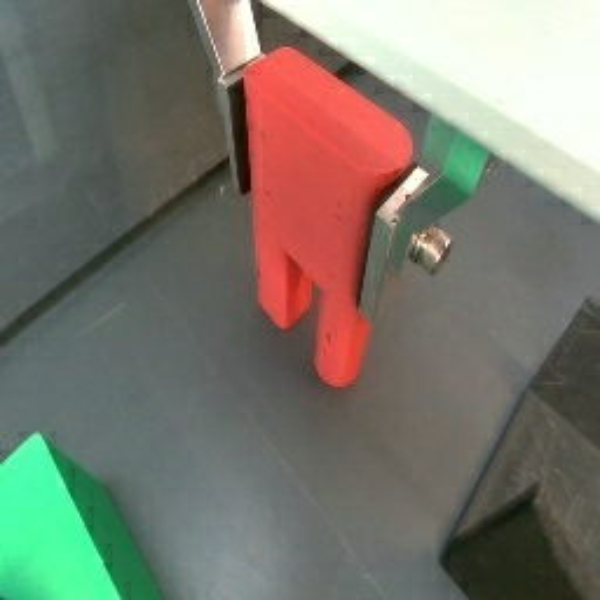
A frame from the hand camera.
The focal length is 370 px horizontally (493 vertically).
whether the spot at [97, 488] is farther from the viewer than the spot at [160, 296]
Nope.
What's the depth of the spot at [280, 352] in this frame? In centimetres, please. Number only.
19.4
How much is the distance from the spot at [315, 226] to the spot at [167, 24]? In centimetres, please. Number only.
17.0
